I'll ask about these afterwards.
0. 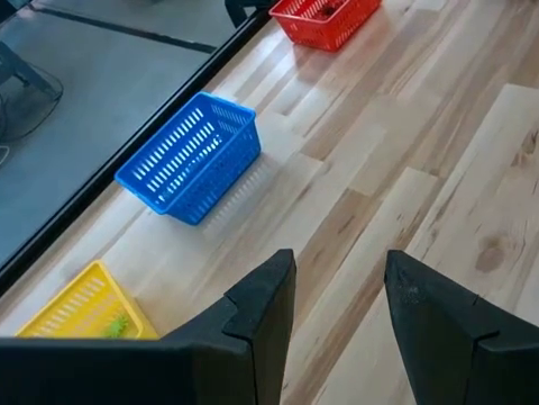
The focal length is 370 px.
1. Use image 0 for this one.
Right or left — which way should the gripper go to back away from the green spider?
Right
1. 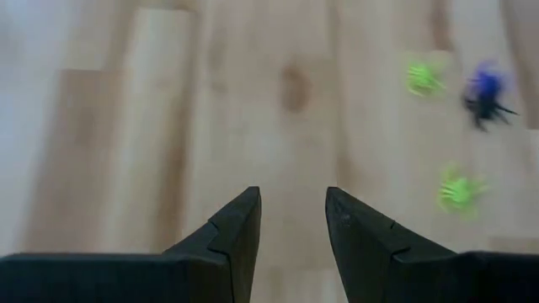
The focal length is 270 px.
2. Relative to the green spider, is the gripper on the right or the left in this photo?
Left
